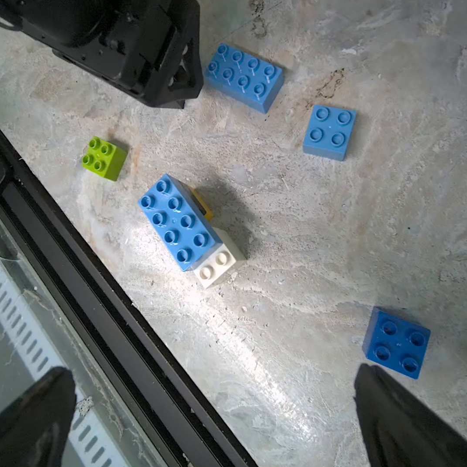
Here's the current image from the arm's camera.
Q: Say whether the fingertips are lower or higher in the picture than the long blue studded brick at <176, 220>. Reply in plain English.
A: In the picture, the fingertips appear lower than the long blue studded brick at <176, 220>.
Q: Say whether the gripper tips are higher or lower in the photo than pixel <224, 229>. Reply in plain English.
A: The gripper tips are lower in the photo.
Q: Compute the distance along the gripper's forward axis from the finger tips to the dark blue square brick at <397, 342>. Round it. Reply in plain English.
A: Looking down the gripper's axis, the fingertips are behind the dark blue square brick at <397, 342> by 8 cm.
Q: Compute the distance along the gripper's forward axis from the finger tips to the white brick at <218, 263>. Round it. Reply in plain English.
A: Looking down the gripper's axis, the fingertips are behind the white brick at <218, 263> by 12 cm.
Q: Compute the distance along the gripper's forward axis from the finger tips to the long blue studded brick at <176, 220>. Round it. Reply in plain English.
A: Looking down the gripper's axis, the fingertips are behind the long blue studded brick at <176, 220> by 13 cm.
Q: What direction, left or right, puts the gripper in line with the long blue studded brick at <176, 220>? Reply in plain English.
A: For alignment with the long blue studded brick at <176, 220>, the direction of travel is left.
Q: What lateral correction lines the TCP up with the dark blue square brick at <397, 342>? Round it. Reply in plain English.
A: In the left-right direction, the dark blue square brick at <397, 342> is displaced from the claw by 12 cm to the right.
